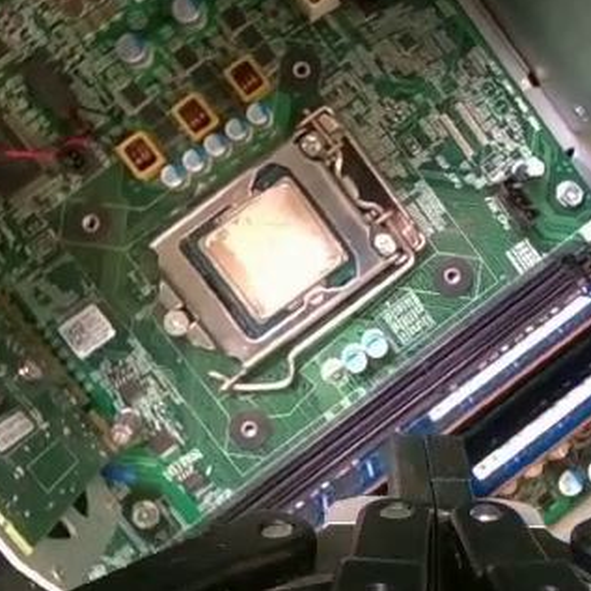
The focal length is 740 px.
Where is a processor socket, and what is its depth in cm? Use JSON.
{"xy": [301, 241], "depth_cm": 21.1}
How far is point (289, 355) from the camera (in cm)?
21.3
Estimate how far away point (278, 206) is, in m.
0.21
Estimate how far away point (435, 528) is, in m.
0.12
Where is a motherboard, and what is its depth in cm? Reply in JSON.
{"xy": [181, 204], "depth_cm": 21.2}
